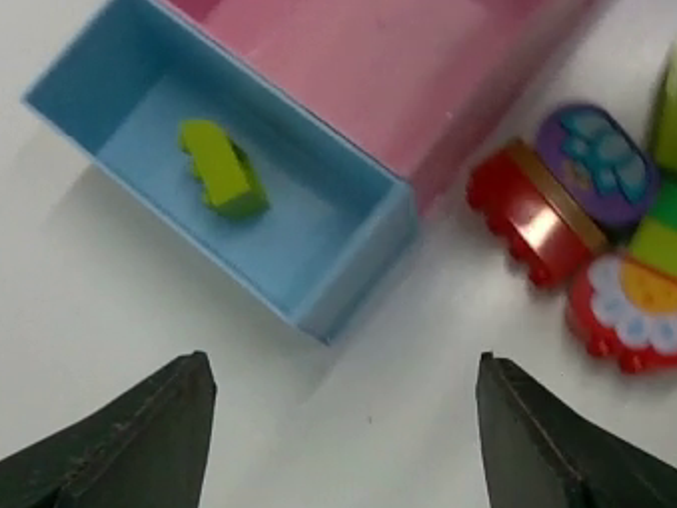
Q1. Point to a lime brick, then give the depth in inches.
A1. [220, 171], 14 inches

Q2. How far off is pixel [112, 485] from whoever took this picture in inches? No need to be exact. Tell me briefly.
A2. Pixel [112, 485] lies at roughly 4 inches from the camera.

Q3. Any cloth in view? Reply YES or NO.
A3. NO

